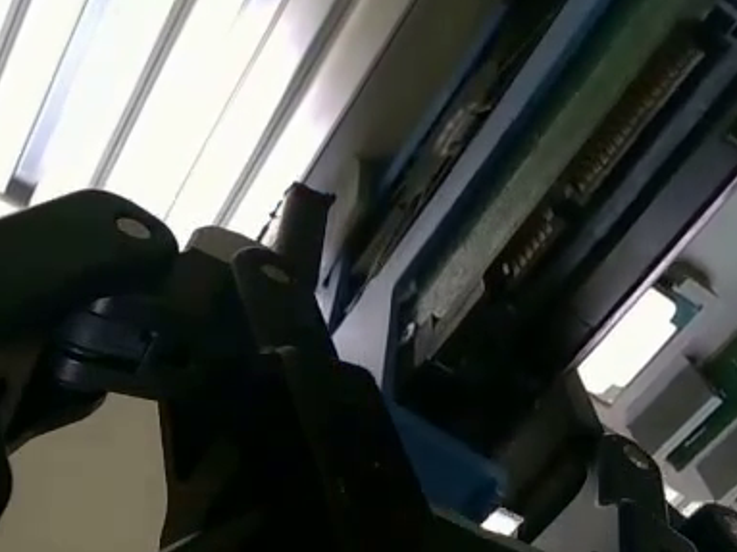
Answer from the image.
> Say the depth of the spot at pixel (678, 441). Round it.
26 cm
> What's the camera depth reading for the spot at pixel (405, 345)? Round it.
12 cm
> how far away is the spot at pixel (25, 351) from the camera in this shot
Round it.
9 cm
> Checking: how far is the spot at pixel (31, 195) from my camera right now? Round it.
26 cm
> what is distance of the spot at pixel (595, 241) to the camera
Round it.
10 cm
